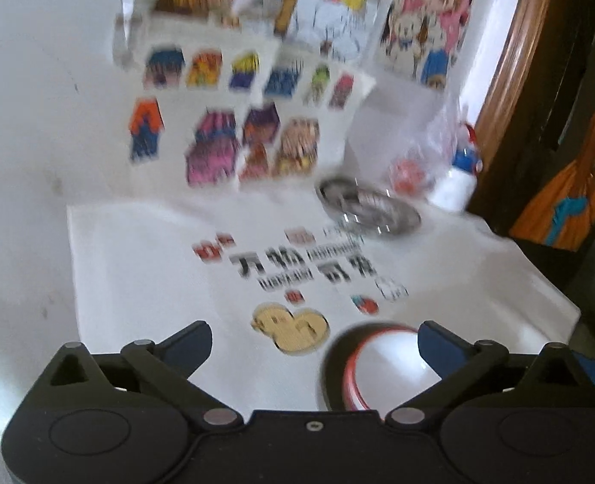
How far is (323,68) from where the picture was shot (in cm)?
43.1

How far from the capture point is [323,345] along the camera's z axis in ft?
0.93

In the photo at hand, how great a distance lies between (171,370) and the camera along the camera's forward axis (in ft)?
0.26

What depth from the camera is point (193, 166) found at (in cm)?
41.8

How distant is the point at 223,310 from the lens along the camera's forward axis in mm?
285

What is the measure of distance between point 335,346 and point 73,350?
176 millimetres

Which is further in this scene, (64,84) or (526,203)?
(526,203)

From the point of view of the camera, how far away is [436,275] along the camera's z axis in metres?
0.43

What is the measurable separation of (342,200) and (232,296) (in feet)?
0.88

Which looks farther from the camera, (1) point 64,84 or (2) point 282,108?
(2) point 282,108

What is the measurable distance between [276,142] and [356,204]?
164 millimetres

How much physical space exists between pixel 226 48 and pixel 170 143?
0.460 feet

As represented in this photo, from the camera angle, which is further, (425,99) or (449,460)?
(425,99)

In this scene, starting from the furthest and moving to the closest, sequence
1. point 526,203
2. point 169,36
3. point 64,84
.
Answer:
point 526,203, point 169,36, point 64,84

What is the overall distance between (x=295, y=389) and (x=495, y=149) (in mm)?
693

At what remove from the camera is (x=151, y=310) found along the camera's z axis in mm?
259

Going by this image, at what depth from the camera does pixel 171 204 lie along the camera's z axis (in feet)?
1.30

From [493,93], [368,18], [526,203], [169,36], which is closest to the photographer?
[169,36]

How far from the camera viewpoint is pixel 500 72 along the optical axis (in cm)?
55.9

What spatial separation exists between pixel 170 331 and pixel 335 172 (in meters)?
0.42

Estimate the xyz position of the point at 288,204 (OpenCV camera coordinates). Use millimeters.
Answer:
(-13, -57, 484)

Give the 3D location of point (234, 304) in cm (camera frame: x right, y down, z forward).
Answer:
(-5.9, 5.9, 29.4)

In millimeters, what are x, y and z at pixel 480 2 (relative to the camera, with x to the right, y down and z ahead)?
(408, -555, 489)
